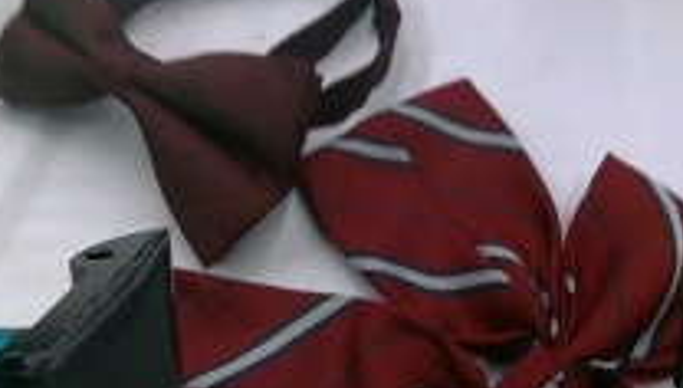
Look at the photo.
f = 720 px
1. Give me the range from the camera to the surface at [116, 149]. Report lengths in millimeters.
222
2. Assess if the surface at [618, 310] is at a larger distance from the camera than the surface at [471, 152].
No
3. How far away from the viewer does the surface at [612, 77] sit (millimeters)?
226
4. Depth of the surface at [129, 198] from the viewer (millimeters)?
209
5. What is the depth value of the surface at [323, 166] (millimeters)?
202
